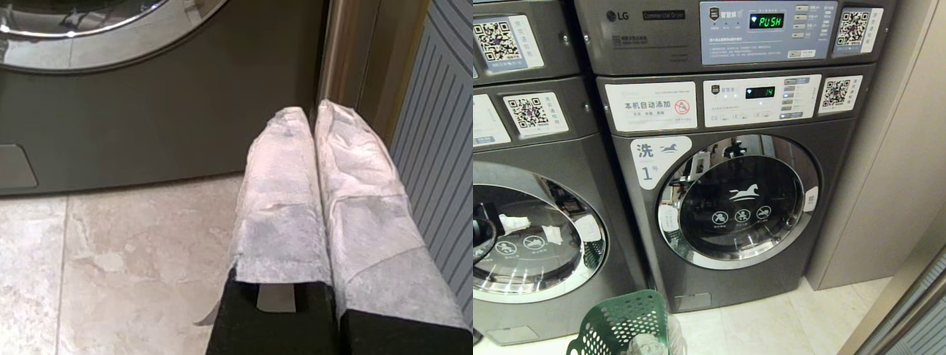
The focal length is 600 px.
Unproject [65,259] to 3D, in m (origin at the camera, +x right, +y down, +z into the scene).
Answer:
(-0.276, 0.132, 0.983)

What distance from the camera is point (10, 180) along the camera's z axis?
0.997m

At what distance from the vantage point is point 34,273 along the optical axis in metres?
0.967

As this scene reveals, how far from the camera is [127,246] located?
0.998 metres

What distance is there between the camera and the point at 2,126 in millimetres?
899

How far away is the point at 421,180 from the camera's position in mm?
417

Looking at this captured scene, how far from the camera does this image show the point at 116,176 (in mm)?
1022

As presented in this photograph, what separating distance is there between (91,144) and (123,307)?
10.20 inches

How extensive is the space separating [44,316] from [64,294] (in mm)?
42

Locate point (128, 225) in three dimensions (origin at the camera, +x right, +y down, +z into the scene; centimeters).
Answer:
(-18.2, 8.0, 102.3)

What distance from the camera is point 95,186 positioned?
103.4 centimetres

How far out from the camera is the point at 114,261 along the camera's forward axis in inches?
38.62

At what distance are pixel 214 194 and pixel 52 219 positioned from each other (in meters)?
0.277

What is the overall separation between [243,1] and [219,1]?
0.032 meters

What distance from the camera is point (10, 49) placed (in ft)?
2.538

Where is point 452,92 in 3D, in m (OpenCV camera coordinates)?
(0.128, -0.051, 0.345)

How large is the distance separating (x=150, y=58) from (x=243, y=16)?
14.0 cm
